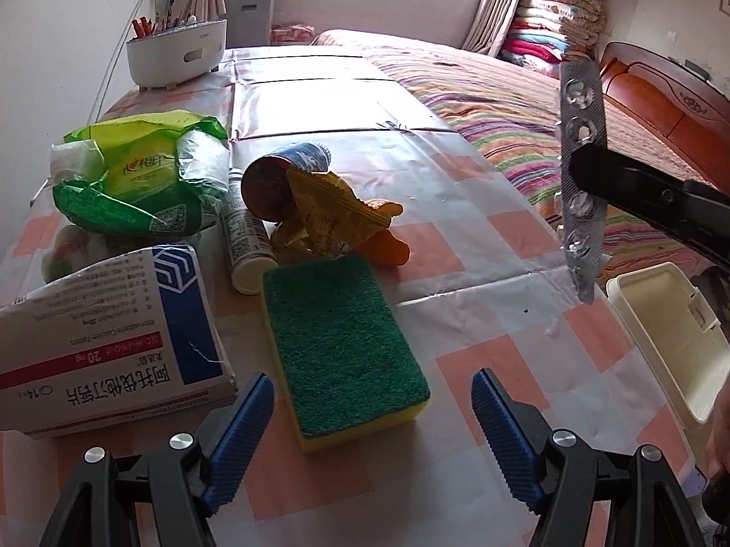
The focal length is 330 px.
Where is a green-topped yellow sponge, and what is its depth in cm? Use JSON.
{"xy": [350, 374], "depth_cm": 13.6}
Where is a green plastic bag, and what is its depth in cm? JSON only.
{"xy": [165, 176], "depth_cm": 15.2}
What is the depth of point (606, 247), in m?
0.410
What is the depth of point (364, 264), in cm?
17.5
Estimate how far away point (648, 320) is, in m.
0.303
